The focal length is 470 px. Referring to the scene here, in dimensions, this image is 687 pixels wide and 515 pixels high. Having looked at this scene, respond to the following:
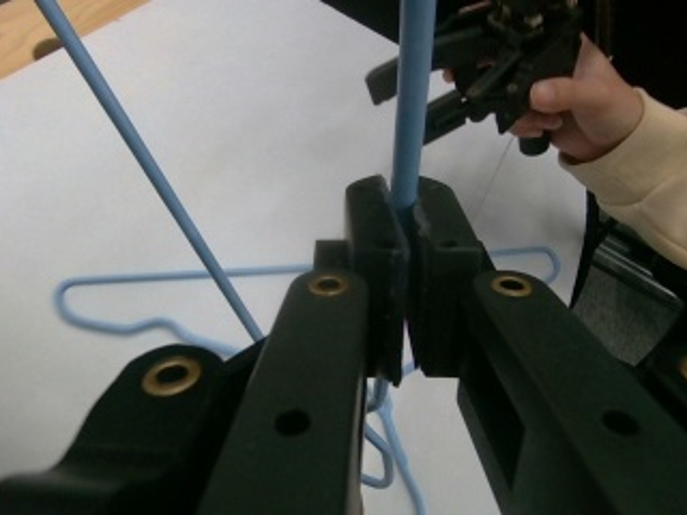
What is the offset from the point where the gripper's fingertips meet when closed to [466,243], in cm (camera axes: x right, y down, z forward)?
(1.4, 0.2, -2.0)

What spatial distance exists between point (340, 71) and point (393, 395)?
0.343 meters

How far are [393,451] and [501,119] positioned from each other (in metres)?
0.229

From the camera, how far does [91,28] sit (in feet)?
1.536

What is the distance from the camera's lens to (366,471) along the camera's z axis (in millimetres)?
291

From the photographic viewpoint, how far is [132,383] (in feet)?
0.204

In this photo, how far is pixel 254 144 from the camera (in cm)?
41.2

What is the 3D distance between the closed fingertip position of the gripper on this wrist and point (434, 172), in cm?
35.5

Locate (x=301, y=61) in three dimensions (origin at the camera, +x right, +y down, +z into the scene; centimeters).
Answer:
(-4.3, -20.5, 48.8)

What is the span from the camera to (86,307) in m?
0.305

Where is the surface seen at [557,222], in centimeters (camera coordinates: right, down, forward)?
(21.0, -3.5, 44.8)

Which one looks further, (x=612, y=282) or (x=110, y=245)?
(x=612, y=282)

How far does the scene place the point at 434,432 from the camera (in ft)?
1.029

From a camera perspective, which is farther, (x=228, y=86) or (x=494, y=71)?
(x=228, y=86)

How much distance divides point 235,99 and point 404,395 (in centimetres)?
30.3

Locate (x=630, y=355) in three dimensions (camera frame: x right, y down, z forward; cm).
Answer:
(74.9, 25.5, 118.0)

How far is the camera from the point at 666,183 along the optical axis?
34.6cm

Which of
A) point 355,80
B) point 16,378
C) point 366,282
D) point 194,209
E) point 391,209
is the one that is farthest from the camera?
point 355,80

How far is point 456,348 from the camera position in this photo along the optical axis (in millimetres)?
90

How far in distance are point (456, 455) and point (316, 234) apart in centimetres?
19.2

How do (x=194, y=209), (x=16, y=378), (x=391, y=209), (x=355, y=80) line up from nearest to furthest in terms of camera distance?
(x=391, y=209) < (x=16, y=378) < (x=194, y=209) < (x=355, y=80)

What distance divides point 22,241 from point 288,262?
0.178 metres

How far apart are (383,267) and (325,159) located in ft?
1.137

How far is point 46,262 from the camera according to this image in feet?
1.030

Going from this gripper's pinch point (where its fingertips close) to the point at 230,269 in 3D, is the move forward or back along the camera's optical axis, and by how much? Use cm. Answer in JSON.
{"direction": "forward", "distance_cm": 23.4}

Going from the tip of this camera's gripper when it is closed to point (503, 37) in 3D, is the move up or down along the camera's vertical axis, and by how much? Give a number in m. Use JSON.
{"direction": "up", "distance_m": 0.141}

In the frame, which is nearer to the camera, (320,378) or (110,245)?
(320,378)
